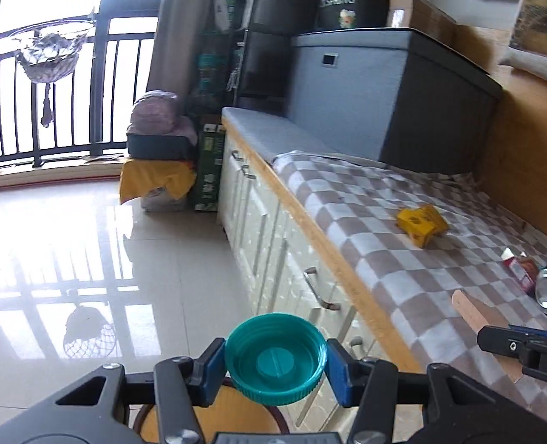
Question: Distance of the spot at pixel (249, 154) from the lens?
Answer: 86.8 centimeters.

Question: Distance of the spot at pixel (278, 144) from the lens?
Answer: 78.8 centimeters.

Question: Distance of the spot at pixel (452, 225) from the lens?
Answer: 51.4 centimeters.

Question: Distance of the spot at pixel (323, 18) from the lens?
Answer: 103.1 centimeters.

Question: Distance of the spot at pixel (95, 72) from the lens?
Answer: 156.5 centimeters.

Question: Distance of the spot at pixel (292, 114) from the lens?
Answer: 117.6 centimeters.

